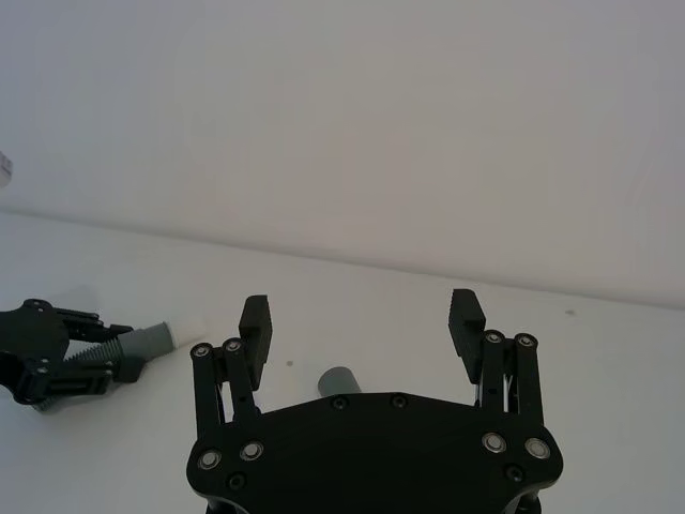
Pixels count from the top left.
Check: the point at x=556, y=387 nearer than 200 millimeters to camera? no
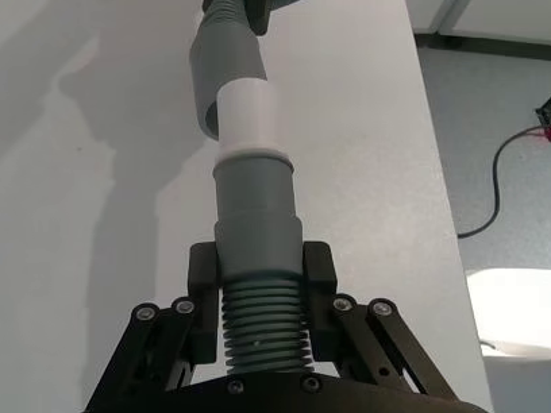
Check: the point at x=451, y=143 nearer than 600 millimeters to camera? no
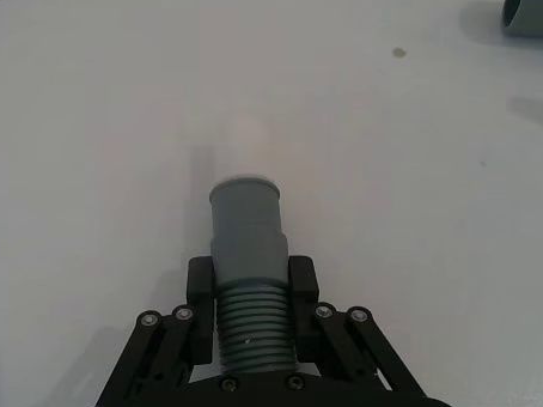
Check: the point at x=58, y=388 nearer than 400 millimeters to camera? yes
